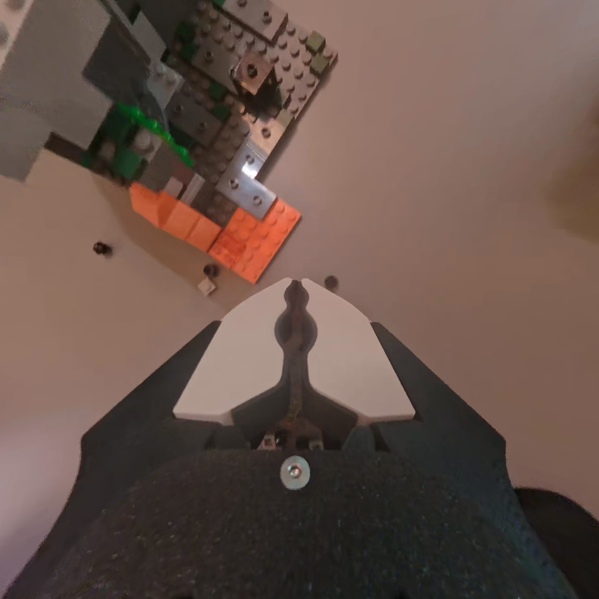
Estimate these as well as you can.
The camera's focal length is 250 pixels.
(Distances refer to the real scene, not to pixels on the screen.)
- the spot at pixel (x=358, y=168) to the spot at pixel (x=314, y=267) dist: 6 cm
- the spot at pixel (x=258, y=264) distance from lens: 14 cm
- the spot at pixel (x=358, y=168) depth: 14 cm
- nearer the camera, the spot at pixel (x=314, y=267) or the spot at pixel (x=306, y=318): The spot at pixel (x=306, y=318)
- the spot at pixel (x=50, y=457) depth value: 17 cm
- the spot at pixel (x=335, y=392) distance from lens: 7 cm
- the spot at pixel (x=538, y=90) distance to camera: 13 cm
